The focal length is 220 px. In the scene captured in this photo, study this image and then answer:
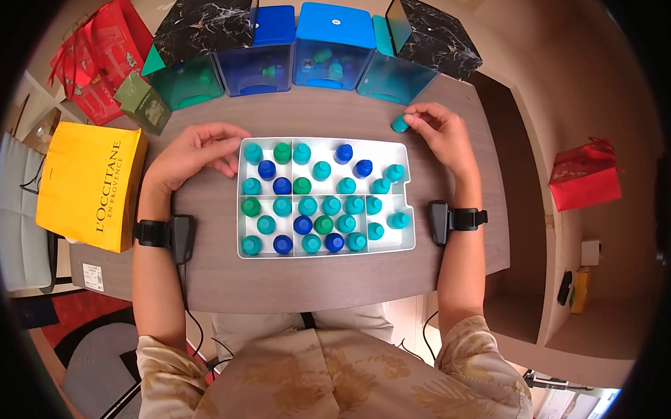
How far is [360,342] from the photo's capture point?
34.6cm

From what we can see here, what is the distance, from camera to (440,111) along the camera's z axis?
29.9 cm

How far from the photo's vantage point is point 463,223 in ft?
1.019

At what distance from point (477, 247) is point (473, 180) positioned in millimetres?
111

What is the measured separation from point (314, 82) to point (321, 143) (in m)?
0.133

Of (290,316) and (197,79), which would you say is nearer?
(197,79)

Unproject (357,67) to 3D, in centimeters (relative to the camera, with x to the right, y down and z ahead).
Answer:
(4.1, -26.3, 34.5)

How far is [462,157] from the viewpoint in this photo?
0.966 ft

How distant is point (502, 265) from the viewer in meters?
0.398

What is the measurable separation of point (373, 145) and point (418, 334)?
115.9 centimetres

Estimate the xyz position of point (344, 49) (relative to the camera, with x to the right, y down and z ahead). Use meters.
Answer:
(0.018, -0.309, 0.346)

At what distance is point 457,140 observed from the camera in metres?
0.292

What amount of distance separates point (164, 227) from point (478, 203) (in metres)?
0.467

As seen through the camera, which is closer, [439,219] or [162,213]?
[162,213]

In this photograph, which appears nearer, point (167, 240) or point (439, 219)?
point (167, 240)

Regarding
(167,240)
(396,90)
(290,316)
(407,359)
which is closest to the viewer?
(167,240)

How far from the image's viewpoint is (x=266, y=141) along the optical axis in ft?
1.046

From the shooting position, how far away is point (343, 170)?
0.339m

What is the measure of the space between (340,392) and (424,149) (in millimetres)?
442

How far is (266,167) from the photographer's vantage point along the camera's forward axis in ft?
0.931

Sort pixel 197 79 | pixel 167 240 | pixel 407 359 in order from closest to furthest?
pixel 167 240 < pixel 407 359 < pixel 197 79

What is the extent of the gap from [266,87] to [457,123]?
0.323 meters

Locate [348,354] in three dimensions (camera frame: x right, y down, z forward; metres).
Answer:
(0.023, 0.248, 0.316)
